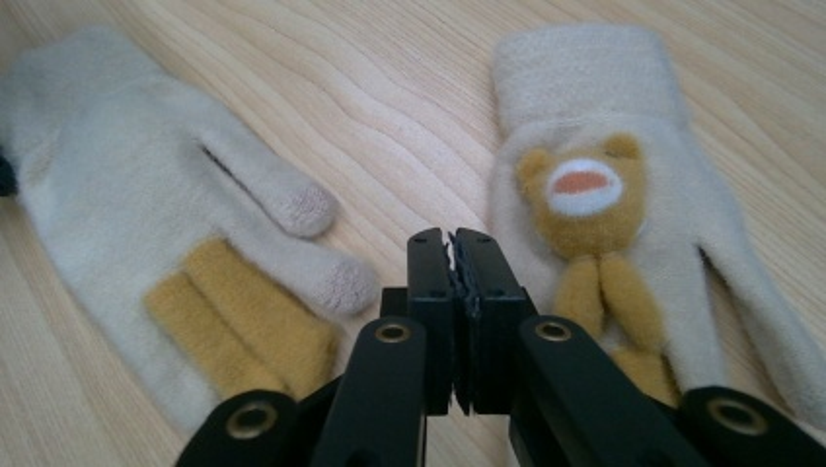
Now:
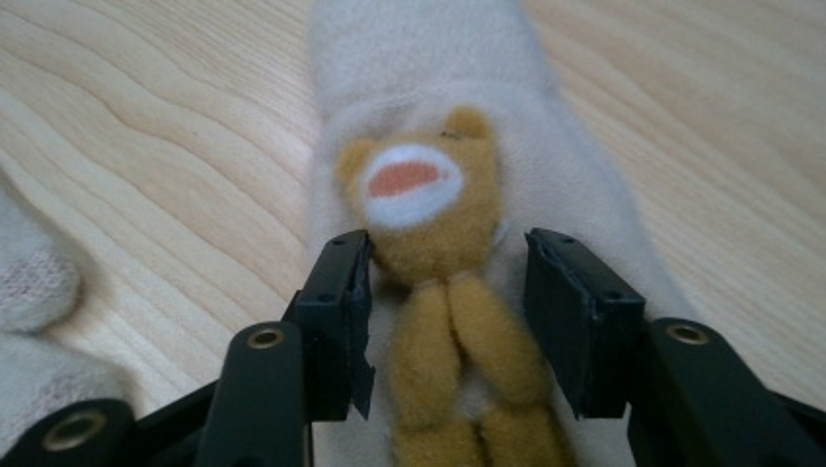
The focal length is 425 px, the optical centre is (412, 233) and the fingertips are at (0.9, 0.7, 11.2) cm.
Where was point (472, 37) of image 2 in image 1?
[627, 79]
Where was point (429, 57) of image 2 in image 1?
[594, 92]
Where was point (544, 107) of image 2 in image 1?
[679, 139]
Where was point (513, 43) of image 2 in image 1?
[658, 85]
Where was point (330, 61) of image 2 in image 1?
[514, 87]
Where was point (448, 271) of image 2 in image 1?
[603, 250]
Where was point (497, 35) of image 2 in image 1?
[647, 78]
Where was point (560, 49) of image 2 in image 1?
[692, 88]
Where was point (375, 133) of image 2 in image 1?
[547, 145]
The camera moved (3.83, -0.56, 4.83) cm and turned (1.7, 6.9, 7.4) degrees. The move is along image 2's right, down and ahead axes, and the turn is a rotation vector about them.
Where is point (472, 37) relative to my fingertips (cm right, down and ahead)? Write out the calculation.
Same point in image 1: (627, 79)
Lens distortion: small
With the camera's turn undone = (627, 79) rotated by (-1.7, -6.9, -7.4) degrees = (545, 78)
Parallax in x = 545 − 472 = 73 px
Pixels from centre = 545 − 412 = 133 px
Depth = (focal length × move right − pixels from centre × move ahead) ÷ parallax = (425 × 3.83 − 133 × 4.83) ÷ 73 = (1627.75 − 642.39) ÷ 73 = 985.36 ÷ 73 = 13.5 cm
Right of the camera = (x − centre x) × depth ÷ focal length = (472 − 412) × 13.5 ÷ 425 = 1.9 cm
Down from the camera = (y − centre y) × depth ÷ focal length = (37 − 233) × 13.5 ÷ 425 = -6.2 cm
From the fingertips = (right, down, depth) − fingertips = (1.9, -6.2, 13.5) − (0.9, 0.7, 11.2) = (1.0, -6.9, 2.3) cm
Between the fingers? no
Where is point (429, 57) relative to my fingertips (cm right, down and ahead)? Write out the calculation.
Same point in image 1: (594, 92)
Lens distortion: small
With the camera's turn undone = (594, 92) rotated by (-1.7, -6.9, -7.4) degrees = (517, 93)
Parallax in x = 517 − 429 = 88 px
Pixels from centre = 517 − 412 = 105 px
Depth = (focal length × move right − pixels from centre × move ahead) ÷ parallax = (425 × 3.83 − 105 × 4.83) ÷ 88 = (1627.75 − 507.15) ÷ 88 = 1120.6 ÷ 88 = 12.7 cm
Right of the camera = (x − centre x) × depth ÷ focal length = (429 − 412) × 12.7 ÷ 425 = 0.5 cm
Down from the camera = (y − centre y) × depth ÷ focal length = (57 − 233) × 12.7 ÷ 425 = -5.3 cm
From the fingertips = (right, down, depth) − fingertips = (0.5, -5.3, 12.7) − (0.9, 0.7, 11.2) = (-0.4, -6.0, 1.5) cm
Between the fingers? no
